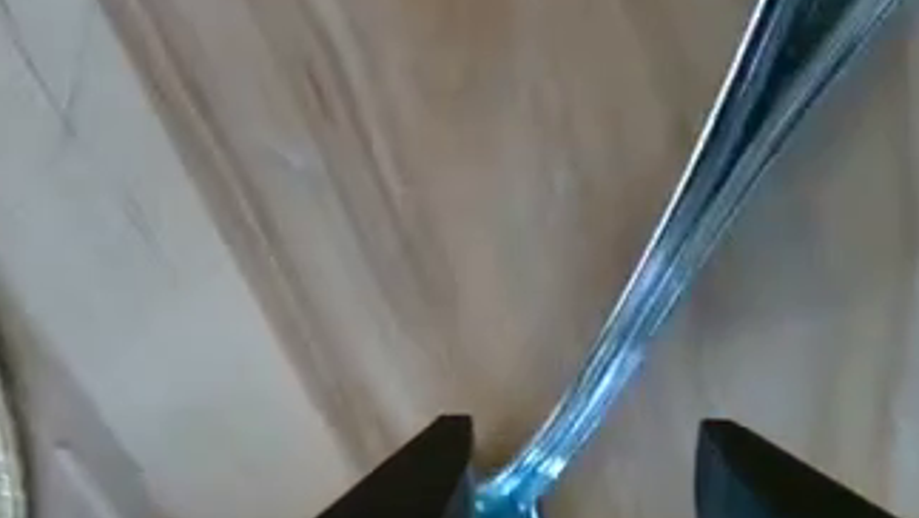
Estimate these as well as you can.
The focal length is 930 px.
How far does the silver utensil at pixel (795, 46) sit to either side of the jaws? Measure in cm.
Right: 2.0 cm.
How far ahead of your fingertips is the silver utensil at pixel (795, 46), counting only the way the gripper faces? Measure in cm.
0.7 cm.
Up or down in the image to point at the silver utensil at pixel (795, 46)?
Up.
